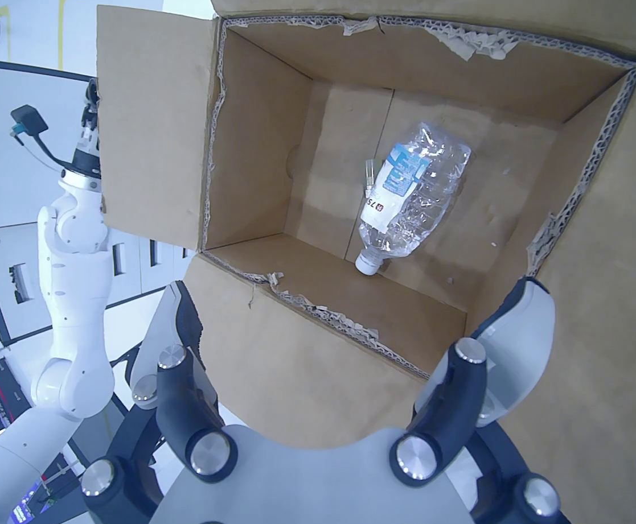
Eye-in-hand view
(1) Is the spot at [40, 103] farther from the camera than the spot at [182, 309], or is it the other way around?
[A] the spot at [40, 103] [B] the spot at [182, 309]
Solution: [A] the spot at [40, 103]
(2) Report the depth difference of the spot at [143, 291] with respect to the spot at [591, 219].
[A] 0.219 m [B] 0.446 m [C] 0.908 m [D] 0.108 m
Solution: [C] 0.908 m
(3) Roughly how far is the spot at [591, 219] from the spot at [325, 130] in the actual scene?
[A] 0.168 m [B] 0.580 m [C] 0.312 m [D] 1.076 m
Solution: [C] 0.312 m
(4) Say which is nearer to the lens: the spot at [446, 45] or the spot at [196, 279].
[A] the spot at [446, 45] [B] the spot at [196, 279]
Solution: [A] the spot at [446, 45]
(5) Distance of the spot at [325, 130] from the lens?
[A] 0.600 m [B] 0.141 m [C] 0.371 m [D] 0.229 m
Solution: [C] 0.371 m
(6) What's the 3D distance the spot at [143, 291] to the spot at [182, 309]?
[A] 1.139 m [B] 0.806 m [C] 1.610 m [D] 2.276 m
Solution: [A] 1.139 m
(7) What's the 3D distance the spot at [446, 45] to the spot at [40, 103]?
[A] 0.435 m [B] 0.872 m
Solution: [B] 0.872 m
